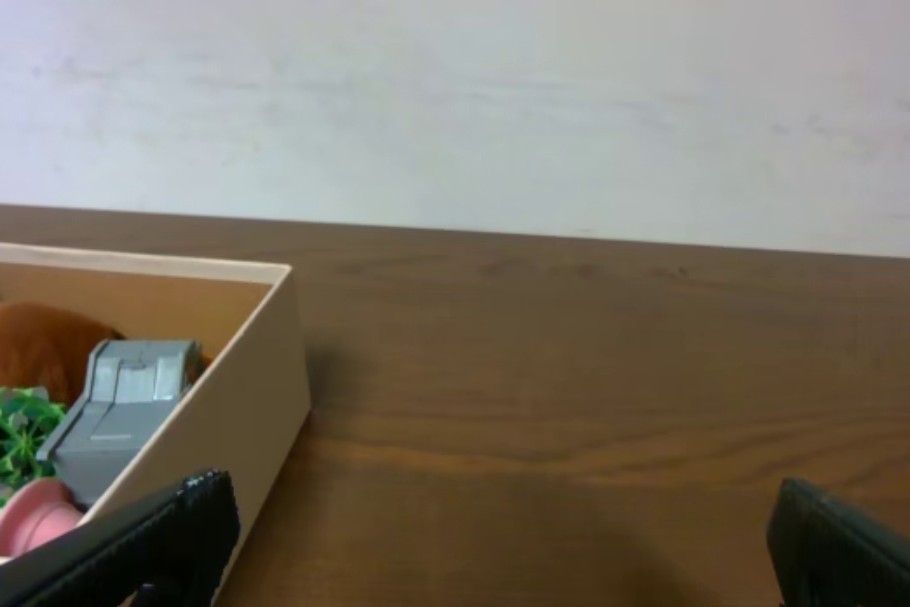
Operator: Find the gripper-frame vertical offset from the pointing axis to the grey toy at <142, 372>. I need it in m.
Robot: Down: 0.067 metres
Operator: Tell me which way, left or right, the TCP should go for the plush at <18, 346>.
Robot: Left
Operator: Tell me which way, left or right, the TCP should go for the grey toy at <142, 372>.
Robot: Left
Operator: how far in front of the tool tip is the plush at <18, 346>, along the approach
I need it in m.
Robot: About 0.165 metres
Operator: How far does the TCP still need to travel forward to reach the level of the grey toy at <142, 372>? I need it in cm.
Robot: About 16.0 centimetres
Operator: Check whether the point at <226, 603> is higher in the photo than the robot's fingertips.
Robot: No
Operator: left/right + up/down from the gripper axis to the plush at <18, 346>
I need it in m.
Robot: Left: 0.231 metres, then down: 0.056 metres
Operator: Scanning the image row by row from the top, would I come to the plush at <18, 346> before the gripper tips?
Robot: Yes
